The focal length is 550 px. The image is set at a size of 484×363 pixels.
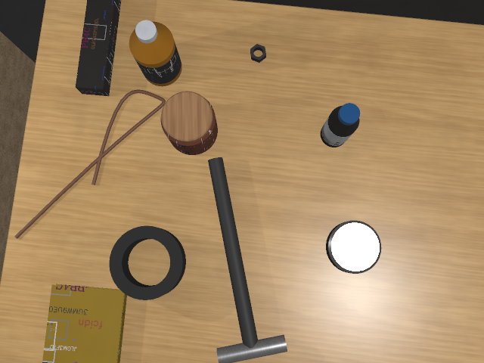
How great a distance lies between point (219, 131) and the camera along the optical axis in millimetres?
935

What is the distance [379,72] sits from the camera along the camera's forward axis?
94.7 cm

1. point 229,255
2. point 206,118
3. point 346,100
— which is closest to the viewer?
point 206,118

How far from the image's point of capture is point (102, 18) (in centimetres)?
91.9

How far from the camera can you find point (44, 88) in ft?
3.10

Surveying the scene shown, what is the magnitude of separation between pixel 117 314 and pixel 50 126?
339mm

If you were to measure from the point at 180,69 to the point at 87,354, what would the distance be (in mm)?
489

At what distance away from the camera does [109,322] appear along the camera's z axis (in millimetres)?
874

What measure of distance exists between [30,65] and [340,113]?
994 millimetres

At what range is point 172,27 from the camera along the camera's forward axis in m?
0.96

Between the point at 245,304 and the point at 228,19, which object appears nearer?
the point at 245,304

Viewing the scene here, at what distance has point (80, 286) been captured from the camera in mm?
901

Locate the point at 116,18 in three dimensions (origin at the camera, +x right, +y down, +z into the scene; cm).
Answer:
(-21.6, -28.0, 94.2)

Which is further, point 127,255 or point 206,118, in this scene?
point 127,255

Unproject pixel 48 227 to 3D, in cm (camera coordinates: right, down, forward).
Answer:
(-32.4, 7.6, 91.5)

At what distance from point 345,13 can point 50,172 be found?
0.58 m

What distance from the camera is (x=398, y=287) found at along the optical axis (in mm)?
900
